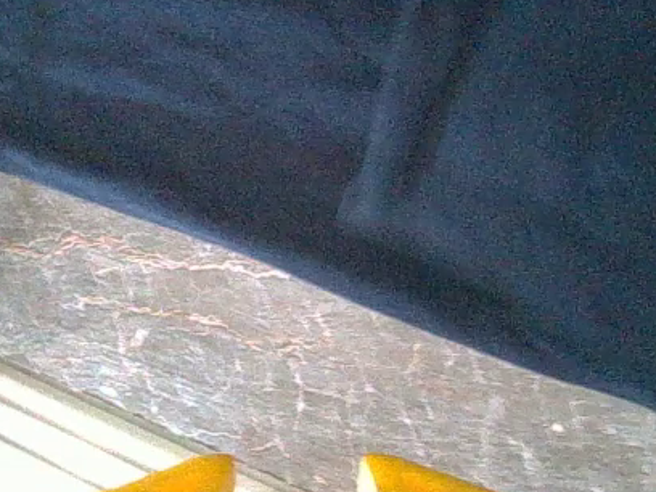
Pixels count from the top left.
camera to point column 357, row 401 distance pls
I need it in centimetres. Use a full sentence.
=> Point column 357, row 401 has a depth from the camera of 24.0 centimeters.
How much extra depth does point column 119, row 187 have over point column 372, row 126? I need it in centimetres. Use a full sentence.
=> Taking point column 372, row 126 as the reference, point column 119, row 187 is farther away by 4.6 centimeters.
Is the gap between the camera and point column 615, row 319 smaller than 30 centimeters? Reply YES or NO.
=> YES.
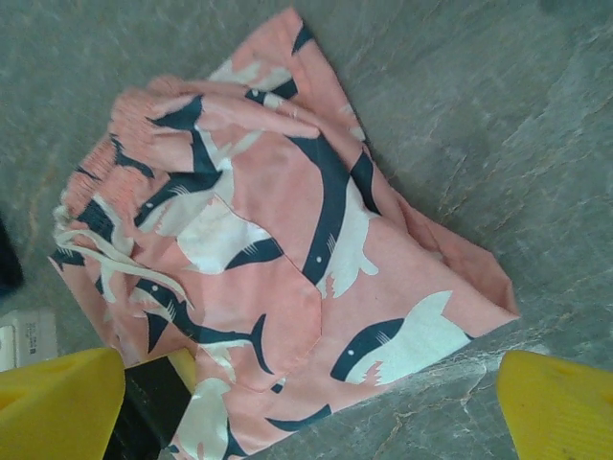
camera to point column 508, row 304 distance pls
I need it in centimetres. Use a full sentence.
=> Point column 508, row 304 has a depth from the camera of 20.9 centimeters.
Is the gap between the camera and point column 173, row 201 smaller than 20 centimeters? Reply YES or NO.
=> NO.
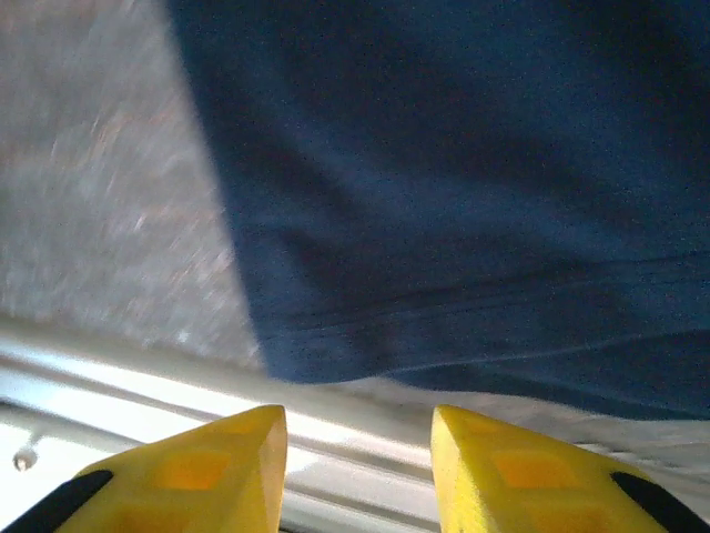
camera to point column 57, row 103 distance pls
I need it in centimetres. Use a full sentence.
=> Point column 57, row 103 has a depth from the camera of 13.3 centimeters.
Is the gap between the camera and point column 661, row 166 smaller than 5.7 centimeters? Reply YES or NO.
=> NO.
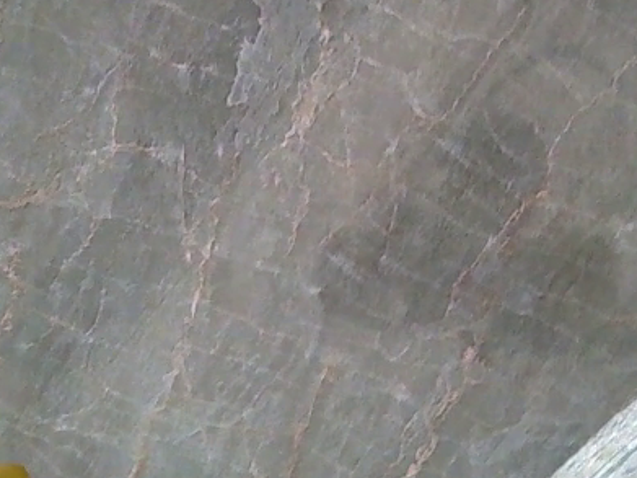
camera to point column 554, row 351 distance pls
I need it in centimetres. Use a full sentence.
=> Point column 554, row 351 has a depth from the camera of 18.4 centimeters.
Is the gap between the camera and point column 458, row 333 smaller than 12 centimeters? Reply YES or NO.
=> NO.
